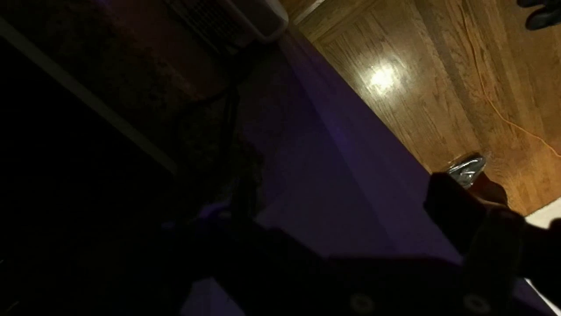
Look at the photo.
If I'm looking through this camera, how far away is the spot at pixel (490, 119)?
187 centimeters
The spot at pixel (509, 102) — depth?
182 centimeters
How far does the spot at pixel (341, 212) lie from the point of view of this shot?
39 centimeters
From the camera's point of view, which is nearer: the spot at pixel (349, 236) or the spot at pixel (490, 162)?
the spot at pixel (349, 236)
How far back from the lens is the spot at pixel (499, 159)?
208 centimeters
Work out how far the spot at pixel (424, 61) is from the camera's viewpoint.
159 centimeters
